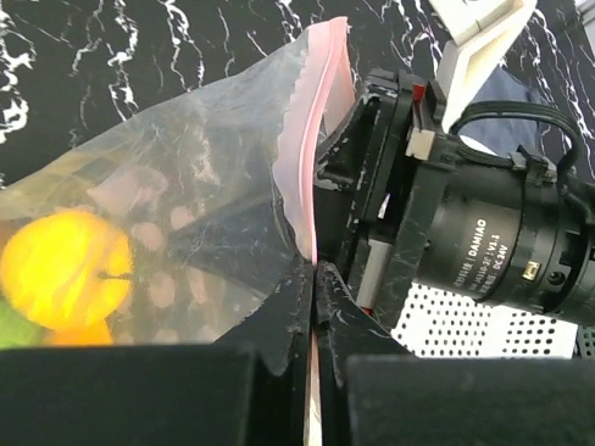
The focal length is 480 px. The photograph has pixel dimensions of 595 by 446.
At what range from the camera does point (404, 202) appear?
0.16 meters

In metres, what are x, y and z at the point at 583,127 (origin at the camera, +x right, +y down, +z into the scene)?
(0.451, -0.151, 0.717)

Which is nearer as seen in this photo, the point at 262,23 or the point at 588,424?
the point at 588,424

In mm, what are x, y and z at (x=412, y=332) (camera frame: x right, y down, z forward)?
(119, 112, 488)

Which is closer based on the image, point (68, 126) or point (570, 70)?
point (68, 126)

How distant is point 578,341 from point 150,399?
0.67 metres

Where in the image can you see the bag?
(163,204)

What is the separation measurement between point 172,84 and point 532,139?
0.47 metres

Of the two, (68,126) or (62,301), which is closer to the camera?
(62,301)

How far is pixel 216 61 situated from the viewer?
484 millimetres

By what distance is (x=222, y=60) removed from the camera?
0.49 metres

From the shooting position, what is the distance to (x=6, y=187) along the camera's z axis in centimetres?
37.9

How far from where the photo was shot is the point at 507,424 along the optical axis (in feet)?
0.10

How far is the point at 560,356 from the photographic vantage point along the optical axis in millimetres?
458

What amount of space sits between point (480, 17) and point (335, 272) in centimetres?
9.3

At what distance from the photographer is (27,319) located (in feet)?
1.09

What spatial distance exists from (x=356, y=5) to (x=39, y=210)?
0.43m

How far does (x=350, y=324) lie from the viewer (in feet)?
0.30
